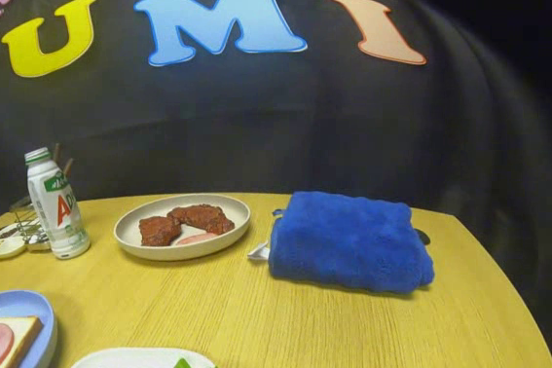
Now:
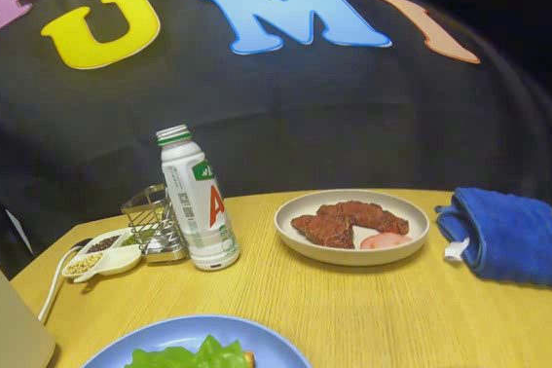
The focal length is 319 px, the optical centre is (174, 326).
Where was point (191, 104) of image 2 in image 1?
[104, 111]
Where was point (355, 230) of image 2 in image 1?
[186, 230]
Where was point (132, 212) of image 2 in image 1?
[21, 211]
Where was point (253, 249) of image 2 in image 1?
[99, 243]
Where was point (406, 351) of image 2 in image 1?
[148, 327]
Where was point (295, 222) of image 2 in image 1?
[141, 222]
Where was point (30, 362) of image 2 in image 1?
out of view
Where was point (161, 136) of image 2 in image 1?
[29, 157]
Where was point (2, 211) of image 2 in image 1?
out of view
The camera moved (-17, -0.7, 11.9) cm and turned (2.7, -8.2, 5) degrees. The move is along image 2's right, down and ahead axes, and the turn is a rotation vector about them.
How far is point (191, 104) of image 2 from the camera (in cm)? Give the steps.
In image 1: (104, 111)
Lens distortion: too large to triangulate
Depth ≈ 52.3 cm
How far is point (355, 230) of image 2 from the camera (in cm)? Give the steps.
In image 1: (186, 230)
Lens distortion: too large to triangulate
Depth ≈ 37.2 cm
